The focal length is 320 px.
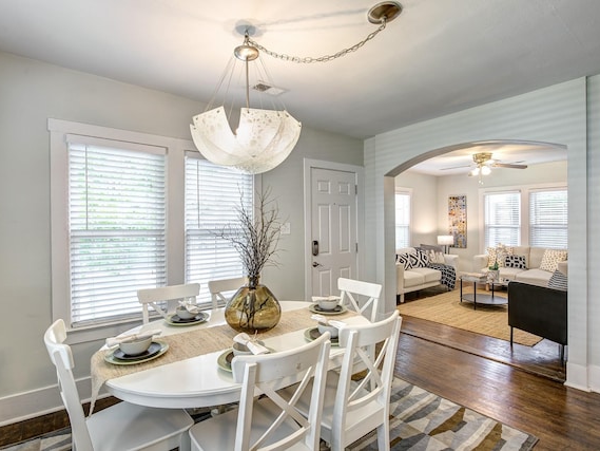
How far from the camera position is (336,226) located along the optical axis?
427 centimetres

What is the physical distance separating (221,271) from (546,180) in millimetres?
6683

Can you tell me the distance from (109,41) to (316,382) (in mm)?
2401

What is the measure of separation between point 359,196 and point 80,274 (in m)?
3.35

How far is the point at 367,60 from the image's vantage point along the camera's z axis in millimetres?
2343

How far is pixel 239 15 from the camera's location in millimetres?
1821

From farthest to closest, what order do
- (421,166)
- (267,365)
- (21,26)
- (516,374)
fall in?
(421,166), (516,374), (21,26), (267,365)

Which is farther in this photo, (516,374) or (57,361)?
(516,374)

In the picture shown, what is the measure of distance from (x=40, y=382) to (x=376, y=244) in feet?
12.3

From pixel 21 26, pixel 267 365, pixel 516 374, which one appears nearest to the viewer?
pixel 267 365

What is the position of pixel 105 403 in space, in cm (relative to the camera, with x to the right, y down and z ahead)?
(-152, 140, 250)

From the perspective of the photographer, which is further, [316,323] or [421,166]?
[421,166]

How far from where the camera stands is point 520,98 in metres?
3.01

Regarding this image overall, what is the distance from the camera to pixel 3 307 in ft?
7.31

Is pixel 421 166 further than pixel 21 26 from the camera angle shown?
Yes

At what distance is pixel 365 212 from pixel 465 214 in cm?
429

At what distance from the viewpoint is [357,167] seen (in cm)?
450

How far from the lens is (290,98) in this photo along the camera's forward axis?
10.0 ft

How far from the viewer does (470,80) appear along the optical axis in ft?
8.80

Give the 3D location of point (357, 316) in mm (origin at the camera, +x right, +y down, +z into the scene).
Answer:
(405, 633, 2225)

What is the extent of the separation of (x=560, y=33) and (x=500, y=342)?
3120 millimetres

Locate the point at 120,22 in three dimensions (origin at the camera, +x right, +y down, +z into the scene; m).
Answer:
(-1.06, -1.20, 1.89)

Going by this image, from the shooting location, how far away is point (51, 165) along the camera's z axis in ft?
7.80
